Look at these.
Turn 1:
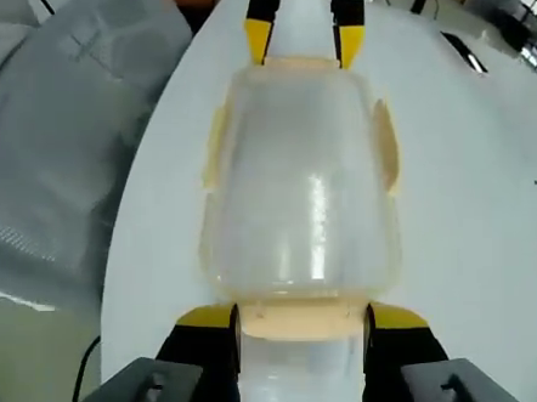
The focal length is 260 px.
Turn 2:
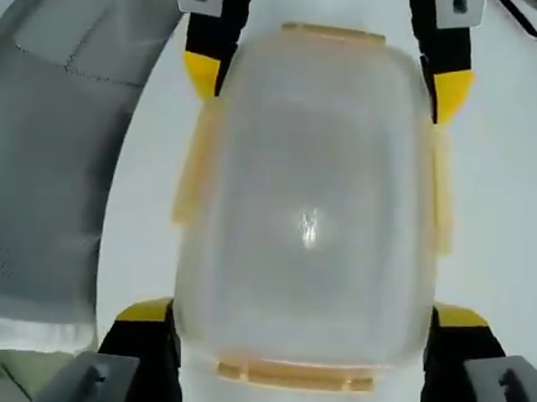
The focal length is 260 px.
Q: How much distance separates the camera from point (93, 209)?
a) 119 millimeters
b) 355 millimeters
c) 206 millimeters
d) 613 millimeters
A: c
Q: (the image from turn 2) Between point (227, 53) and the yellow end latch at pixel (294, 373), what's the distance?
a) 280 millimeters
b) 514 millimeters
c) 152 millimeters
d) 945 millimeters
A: c
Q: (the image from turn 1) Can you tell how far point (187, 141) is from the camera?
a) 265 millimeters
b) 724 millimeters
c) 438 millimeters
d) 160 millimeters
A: a
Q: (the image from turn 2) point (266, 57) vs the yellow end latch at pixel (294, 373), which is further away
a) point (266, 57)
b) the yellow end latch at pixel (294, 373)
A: a
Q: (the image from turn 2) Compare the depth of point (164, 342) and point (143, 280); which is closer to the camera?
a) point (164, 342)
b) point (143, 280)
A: a
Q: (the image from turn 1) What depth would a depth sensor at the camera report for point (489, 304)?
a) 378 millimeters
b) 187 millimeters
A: b
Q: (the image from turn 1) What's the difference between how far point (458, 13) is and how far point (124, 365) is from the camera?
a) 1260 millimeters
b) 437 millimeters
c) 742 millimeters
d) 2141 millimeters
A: d
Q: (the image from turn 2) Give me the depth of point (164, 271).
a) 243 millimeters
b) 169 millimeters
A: b
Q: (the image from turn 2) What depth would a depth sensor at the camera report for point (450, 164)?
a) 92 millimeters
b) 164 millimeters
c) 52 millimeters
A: b
